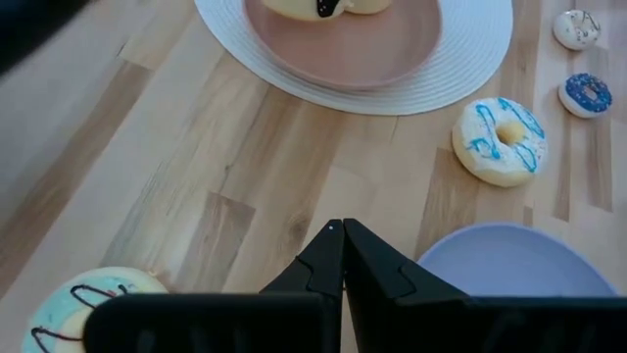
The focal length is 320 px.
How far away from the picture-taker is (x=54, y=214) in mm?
228

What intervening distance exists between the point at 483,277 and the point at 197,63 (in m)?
0.30

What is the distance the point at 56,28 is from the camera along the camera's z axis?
281mm

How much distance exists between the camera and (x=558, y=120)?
0.33 meters

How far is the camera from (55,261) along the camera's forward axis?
21.8cm

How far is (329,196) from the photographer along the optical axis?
26.2 centimetres

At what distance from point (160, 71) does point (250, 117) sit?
0.09 m

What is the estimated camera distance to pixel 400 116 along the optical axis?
299mm

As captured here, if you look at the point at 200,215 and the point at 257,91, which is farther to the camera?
the point at 257,91

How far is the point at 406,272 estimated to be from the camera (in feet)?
0.22

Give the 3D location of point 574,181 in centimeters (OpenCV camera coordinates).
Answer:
(24.9, 0.2, 30.1)

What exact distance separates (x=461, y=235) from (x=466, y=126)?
3.82 inches

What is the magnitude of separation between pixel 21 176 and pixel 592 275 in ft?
1.45

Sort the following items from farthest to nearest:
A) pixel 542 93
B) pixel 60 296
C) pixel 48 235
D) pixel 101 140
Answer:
pixel 542 93
pixel 101 140
pixel 48 235
pixel 60 296

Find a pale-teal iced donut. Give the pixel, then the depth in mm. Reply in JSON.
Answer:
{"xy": [72, 304], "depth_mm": 185}

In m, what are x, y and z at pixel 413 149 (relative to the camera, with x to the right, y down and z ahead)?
(0.089, -0.027, 0.289)

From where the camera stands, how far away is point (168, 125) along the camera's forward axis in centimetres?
26.4

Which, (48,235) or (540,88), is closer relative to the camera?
(48,235)
